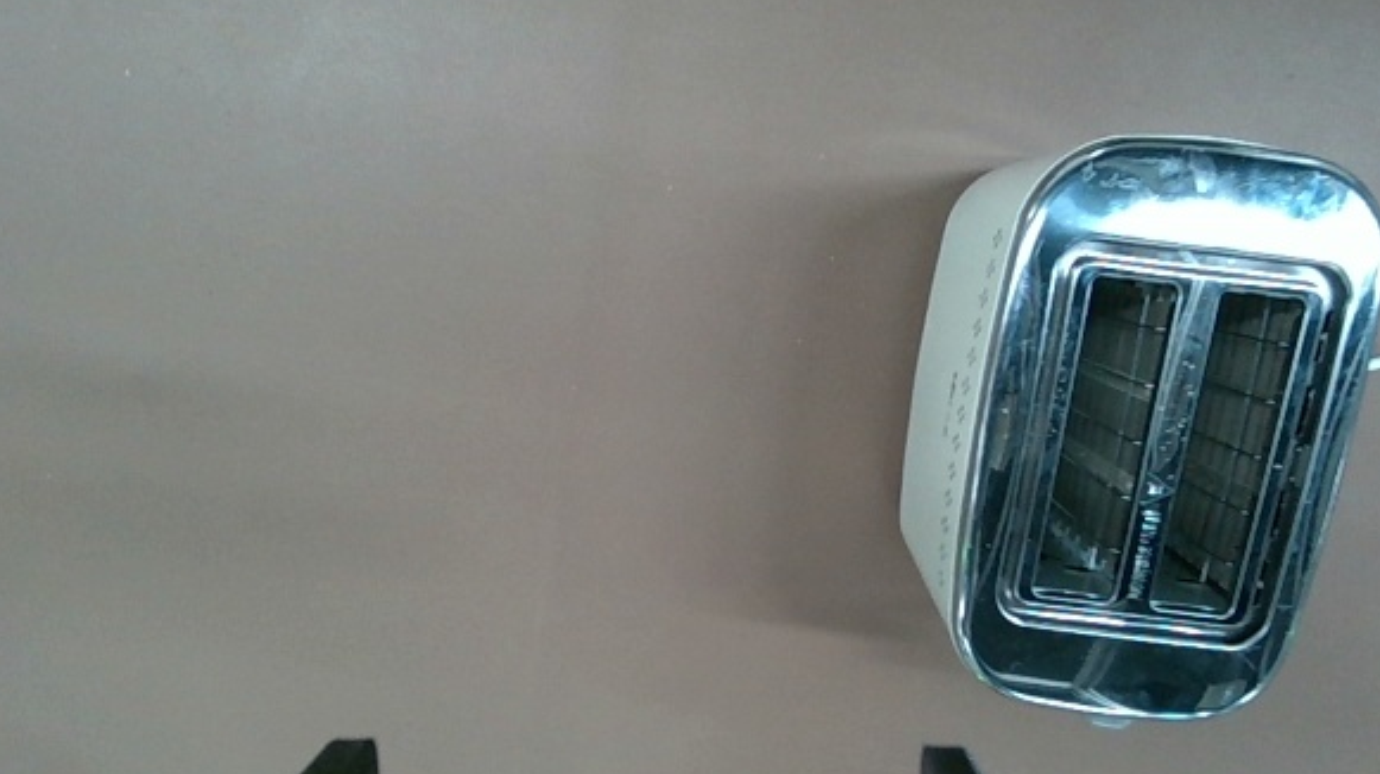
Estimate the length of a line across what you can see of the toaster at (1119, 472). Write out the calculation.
Actual size: about 24.6 cm
Opposite edges: (1071, 709), (1188, 139)
Apparent size = sqrt((1188 - 1071)^2 + (709 - 139)^2) = 582 px
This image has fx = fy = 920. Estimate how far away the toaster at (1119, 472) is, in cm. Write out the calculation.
Distance = focal length * actual size / apparent size = 920 * 24.6 / 582 = 38.9 cm
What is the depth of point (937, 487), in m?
0.455
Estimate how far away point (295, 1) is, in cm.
53.1
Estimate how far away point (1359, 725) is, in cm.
59.9
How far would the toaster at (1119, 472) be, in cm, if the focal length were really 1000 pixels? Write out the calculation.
Distance = focal length * actual size / apparent size = 1000 * 24.6 / 582 = 42.3 cm
